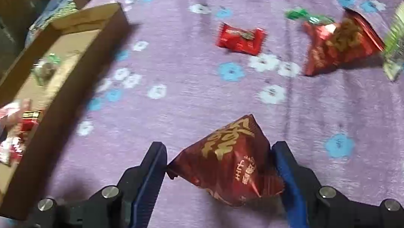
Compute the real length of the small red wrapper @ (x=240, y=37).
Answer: About 4.3 cm.
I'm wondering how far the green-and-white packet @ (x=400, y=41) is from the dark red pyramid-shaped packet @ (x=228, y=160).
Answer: Close to 14.6 cm.
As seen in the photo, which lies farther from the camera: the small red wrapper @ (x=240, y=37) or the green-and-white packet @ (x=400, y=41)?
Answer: Looks like the small red wrapper.
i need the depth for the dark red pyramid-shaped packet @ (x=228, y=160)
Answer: Approximately 9.2 cm.
